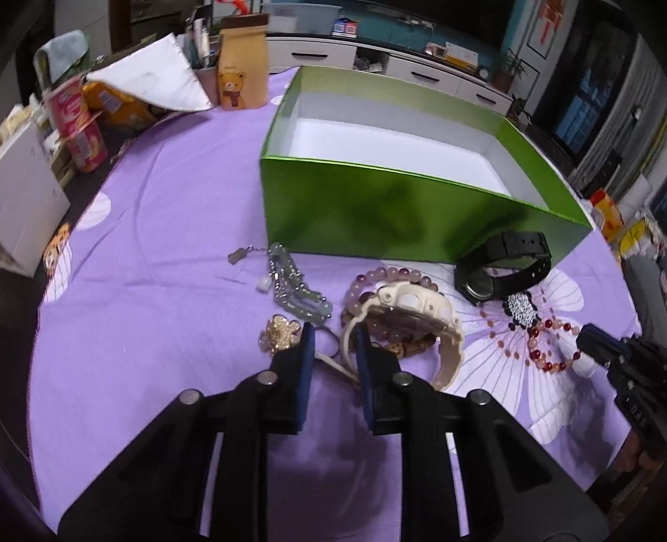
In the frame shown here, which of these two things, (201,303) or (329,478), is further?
(201,303)

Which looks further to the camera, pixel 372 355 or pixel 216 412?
pixel 372 355

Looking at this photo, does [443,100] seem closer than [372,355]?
No

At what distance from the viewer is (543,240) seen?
0.126 metres

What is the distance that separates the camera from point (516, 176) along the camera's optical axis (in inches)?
9.71

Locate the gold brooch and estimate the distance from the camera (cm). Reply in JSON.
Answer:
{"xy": [280, 333], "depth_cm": 12.7}

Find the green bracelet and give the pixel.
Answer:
[297,288]

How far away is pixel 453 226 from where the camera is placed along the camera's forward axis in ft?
0.482

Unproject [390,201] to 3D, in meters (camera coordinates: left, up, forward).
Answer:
(-0.030, 0.033, 0.131)

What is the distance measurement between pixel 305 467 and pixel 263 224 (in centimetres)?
15.9

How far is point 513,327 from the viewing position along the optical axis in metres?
0.161

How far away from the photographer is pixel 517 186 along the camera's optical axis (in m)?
0.246

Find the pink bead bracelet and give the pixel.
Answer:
(392, 277)

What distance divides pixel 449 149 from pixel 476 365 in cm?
27.2

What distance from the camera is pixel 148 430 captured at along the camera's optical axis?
0.152 ft

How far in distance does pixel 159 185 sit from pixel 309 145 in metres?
0.154

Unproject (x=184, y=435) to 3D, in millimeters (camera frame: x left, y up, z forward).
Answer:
(41, -46, 49)

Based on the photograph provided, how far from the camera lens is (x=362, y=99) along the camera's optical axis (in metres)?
0.253

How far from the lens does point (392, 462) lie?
4.16 inches

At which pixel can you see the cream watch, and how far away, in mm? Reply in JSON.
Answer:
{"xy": [409, 316], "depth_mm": 118}

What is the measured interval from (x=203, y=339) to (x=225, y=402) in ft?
0.230

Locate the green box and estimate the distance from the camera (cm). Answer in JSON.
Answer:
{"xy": [375, 208], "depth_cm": 13.5}

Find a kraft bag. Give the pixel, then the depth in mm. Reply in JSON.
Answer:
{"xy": [242, 70], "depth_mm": 236}
